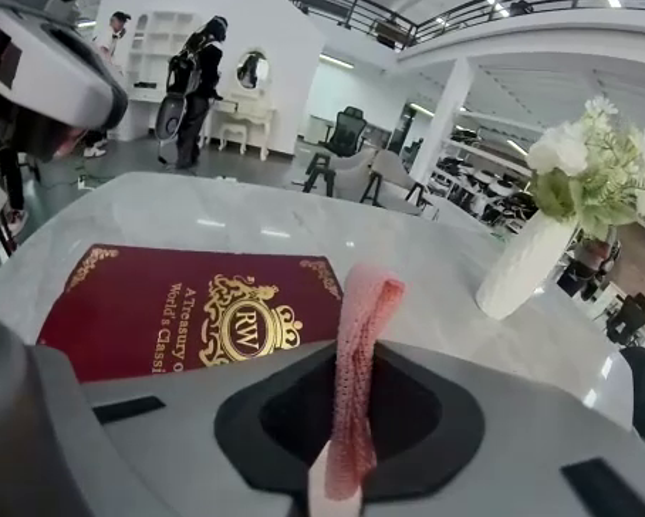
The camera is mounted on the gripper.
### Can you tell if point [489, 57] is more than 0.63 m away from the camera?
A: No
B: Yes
B: Yes

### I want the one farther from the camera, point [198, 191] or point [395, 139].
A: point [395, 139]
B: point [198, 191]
A: point [395, 139]

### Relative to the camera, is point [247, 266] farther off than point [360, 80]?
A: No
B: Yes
A: No

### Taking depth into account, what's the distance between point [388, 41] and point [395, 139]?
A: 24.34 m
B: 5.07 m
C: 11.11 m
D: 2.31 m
D: 2.31 m

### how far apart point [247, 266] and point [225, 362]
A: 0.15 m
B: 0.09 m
B: 0.09 m

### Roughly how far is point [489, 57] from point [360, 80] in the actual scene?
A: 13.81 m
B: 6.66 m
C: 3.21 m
C: 3.21 m

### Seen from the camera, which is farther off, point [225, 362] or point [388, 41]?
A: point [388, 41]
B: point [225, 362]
A: point [388, 41]

